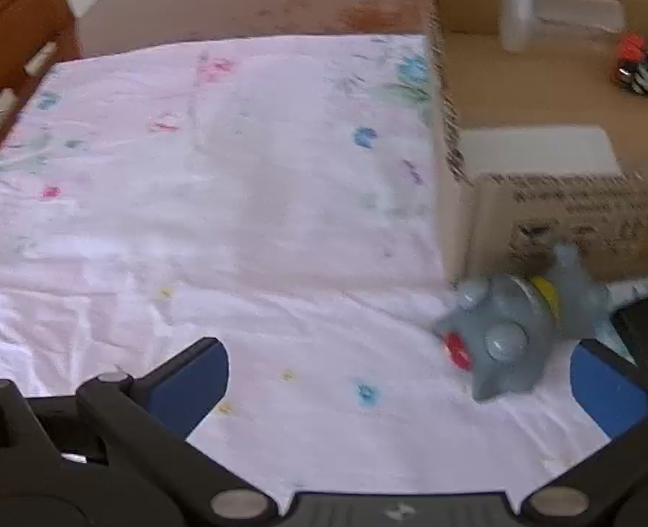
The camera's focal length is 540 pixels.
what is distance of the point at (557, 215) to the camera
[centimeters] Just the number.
22.1
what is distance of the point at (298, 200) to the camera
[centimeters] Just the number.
31.6
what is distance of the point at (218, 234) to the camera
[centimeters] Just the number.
30.3
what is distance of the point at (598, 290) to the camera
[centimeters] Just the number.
21.5
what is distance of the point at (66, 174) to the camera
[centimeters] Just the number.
35.1
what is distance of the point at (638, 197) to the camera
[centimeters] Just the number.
21.0
